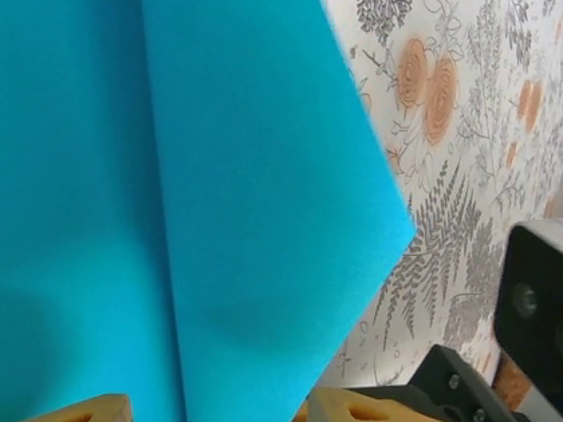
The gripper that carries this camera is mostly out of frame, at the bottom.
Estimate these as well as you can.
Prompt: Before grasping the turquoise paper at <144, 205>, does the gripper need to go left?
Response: Yes.

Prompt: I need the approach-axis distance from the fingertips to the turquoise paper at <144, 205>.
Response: Approx. 2.9 centimeters.

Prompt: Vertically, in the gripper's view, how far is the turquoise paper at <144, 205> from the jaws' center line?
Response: Shift 2.8 centimeters up to line up.

